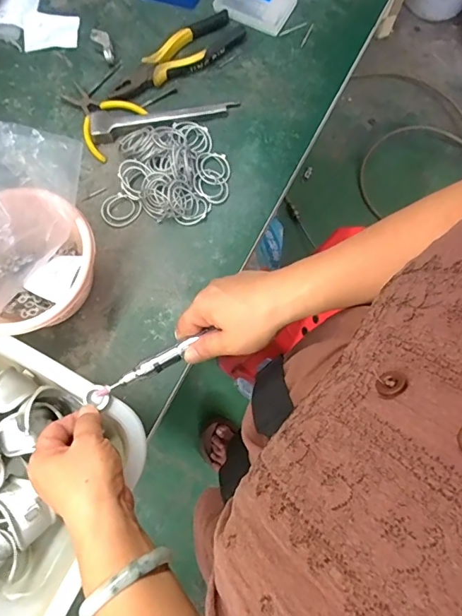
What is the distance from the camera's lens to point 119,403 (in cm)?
40.1

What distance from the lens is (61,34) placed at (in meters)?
0.592

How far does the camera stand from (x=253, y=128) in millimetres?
555

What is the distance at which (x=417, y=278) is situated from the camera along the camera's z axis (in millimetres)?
219

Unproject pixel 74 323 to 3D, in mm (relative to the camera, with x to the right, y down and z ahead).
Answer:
(-178, 17, 503)

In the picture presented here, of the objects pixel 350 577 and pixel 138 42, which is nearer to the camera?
pixel 350 577

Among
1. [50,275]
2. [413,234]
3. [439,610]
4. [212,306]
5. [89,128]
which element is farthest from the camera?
[89,128]

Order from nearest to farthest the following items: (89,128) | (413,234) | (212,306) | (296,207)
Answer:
(413,234) → (212,306) → (89,128) → (296,207)

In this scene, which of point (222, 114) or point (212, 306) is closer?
point (212, 306)

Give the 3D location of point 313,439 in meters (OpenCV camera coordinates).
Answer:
(0.036, 0.058, 0.198)

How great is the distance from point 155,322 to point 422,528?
38.8 centimetres

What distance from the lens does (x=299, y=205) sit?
1.330 meters

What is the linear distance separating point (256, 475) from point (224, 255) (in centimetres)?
33.9

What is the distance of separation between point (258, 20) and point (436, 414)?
597 millimetres

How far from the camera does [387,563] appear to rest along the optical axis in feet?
0.485

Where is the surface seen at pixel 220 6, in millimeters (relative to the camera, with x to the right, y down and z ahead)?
(-15, -409, 590)

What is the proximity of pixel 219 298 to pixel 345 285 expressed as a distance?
0.100 meters

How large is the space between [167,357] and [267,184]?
0.872ft

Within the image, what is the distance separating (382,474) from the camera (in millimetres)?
167

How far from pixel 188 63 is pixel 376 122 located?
3.394ft

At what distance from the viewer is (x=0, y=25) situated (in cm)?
58.5

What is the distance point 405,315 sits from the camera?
0.208m
